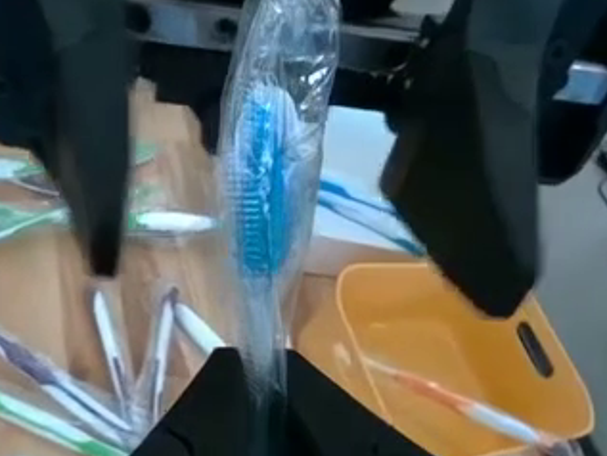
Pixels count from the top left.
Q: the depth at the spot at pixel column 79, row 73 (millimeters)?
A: 94 millimetres.
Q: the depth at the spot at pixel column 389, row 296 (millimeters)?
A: 492 millimetres.
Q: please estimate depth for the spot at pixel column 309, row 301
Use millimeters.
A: 505 millimetres.
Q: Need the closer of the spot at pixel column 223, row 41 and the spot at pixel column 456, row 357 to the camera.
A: The spot at pixel column 223, row 41.
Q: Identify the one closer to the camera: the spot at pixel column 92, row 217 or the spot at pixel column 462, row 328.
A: The spot at pixel column 92, row 217.
